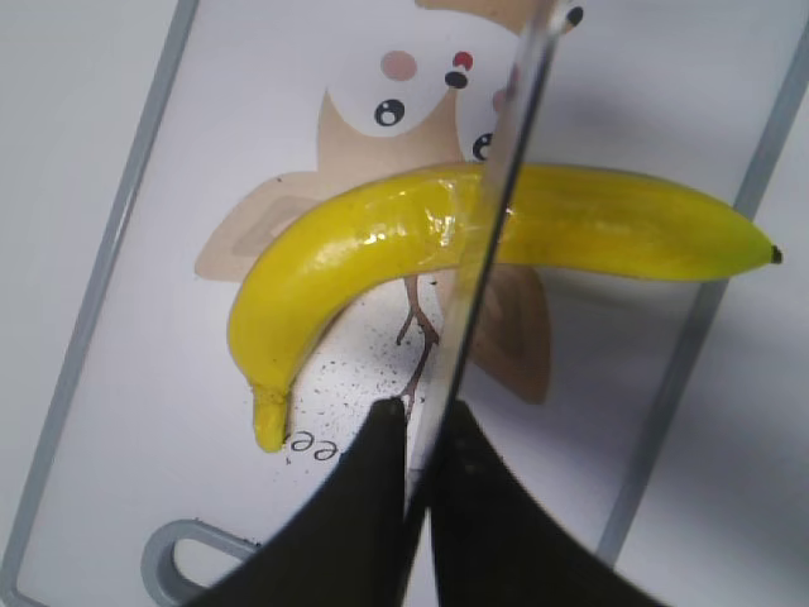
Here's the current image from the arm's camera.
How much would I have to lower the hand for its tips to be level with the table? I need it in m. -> 0.115 m.
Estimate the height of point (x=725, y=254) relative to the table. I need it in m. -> 0.033 m.
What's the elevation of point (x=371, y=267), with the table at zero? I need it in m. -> 0.035 m.
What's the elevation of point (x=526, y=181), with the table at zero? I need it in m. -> 0.037 m.
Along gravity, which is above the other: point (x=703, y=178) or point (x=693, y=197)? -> Point (x=693, y=197).
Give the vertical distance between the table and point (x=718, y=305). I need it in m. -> 0.000 m.
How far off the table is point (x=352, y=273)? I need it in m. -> 0.036 m.
